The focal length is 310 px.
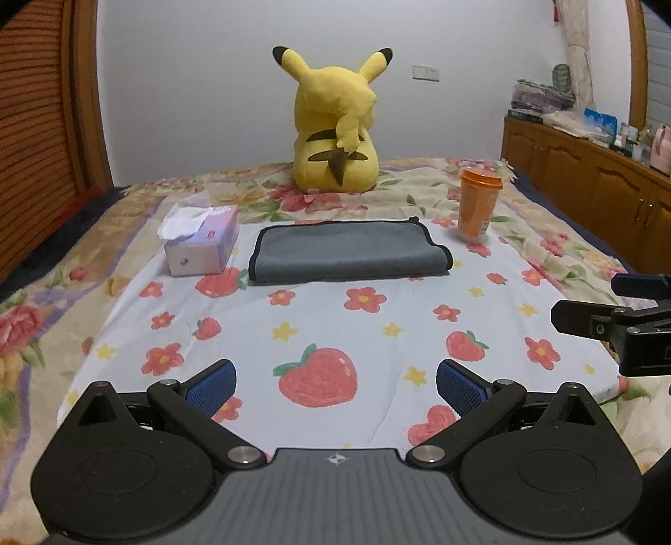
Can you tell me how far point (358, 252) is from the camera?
0.472 meters

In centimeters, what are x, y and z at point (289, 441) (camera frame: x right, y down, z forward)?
(-4.2, 12.8, 24.1)

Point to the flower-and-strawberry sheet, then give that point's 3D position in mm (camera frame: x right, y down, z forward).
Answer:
[319,331], at (-23, 47, 354)

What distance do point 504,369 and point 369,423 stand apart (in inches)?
6.46

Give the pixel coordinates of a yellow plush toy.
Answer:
(336,125)

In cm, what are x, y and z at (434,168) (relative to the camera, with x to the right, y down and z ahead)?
(33.9, -43.4, 101.5)

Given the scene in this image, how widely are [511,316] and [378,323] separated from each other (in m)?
0.188

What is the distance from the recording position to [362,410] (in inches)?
10.56

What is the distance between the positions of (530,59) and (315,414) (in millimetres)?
2373

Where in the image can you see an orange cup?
(478, 205)

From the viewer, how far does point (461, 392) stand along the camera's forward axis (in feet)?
0.376

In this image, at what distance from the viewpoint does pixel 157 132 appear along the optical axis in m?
1.433

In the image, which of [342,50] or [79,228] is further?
[342,50]

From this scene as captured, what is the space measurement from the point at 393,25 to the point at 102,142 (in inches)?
72.31

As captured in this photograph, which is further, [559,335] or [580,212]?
[580,212]

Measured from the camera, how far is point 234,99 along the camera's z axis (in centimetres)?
142.1

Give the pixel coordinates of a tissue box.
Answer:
[201, 243]

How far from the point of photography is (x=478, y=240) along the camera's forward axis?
54.6 centimetres

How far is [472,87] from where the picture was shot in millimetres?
1508

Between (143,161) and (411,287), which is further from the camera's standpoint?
(143,161)

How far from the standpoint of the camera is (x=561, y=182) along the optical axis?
127.2 cm

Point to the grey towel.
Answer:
[350,250]
